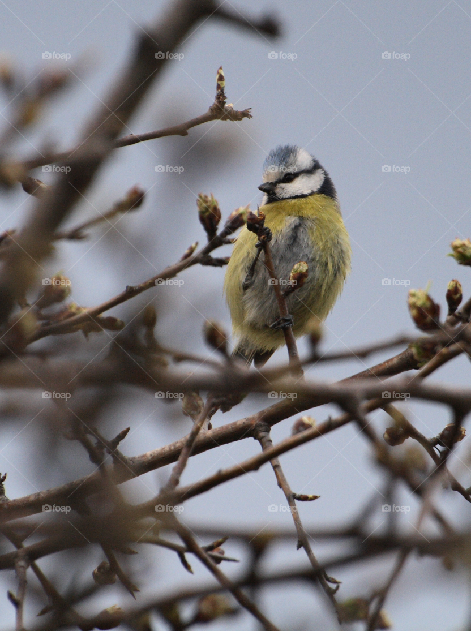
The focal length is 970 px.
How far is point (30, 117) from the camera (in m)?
0.241
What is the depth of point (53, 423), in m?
0.207
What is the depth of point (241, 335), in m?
0.392
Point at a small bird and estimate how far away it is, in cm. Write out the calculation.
Position in the image: (288, 245)
Edge pixels: (258, 366), (313, 157)
Size in pixels = sqrt((313 - 258)**2 + (366 - 157)**2) = 216 px
Physical size ~ 8.5 cm
Depth = focal length * physical size / size in pixels = 970 * 8.5 / 216 = 38.2 cm
